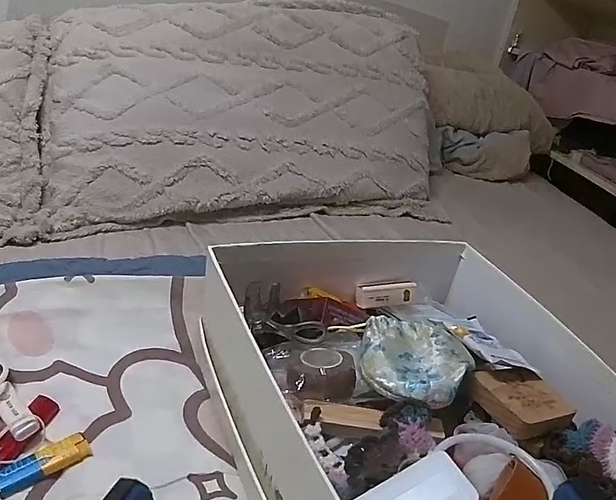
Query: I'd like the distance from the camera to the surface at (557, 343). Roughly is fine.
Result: 352 millimeters
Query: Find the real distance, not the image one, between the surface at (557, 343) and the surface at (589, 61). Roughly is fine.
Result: 1109 millimeters
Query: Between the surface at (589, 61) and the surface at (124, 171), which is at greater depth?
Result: the surface at (589, 61)
